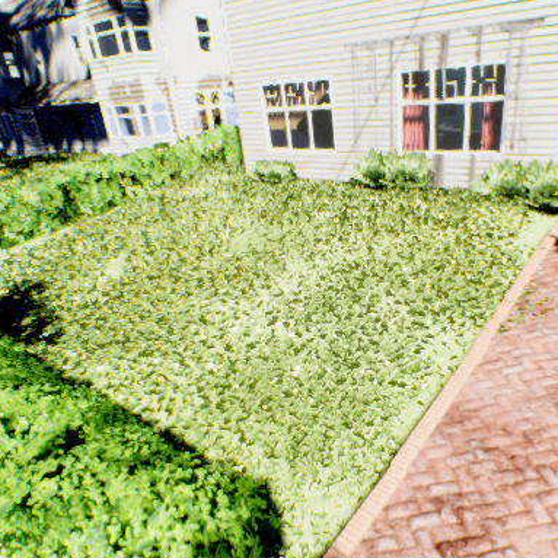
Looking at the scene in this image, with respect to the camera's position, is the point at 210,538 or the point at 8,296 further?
the point at 8,296

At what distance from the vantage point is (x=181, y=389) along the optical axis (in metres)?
6.92

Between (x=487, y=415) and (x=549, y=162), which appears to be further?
(x=549, y=162)

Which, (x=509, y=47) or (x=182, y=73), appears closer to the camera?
(x=509, y=47)

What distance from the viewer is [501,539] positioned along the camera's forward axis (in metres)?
3.86

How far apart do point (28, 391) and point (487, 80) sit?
35.9 ft

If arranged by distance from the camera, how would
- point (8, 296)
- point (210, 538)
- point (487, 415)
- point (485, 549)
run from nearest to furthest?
point (210, 538)
point (485, 549)
point (487, 415)
point (8, 296)

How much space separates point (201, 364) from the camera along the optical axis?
7.37m

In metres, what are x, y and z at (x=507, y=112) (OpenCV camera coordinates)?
(5.29, -3.78, 10.63)

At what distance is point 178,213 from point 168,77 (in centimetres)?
1182

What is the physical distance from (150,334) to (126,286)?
2583 millimetres

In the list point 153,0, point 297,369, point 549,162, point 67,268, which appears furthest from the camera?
point 153,0

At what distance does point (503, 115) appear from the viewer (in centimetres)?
1075

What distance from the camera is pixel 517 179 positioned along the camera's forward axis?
33.2 feet

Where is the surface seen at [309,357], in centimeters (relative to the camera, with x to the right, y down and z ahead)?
(49, 123, 705)

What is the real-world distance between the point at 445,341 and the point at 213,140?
1597 centimetres

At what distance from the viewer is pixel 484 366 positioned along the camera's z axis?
19.8ft

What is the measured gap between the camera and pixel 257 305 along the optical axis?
8792 mm

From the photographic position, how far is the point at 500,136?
1127 centimetres

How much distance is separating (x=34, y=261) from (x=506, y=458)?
42.1ft

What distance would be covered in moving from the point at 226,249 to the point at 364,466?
7347 mm

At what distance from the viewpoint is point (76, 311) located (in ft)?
33.5

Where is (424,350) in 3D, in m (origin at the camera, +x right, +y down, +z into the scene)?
(2.18, 1.08, 6.65)
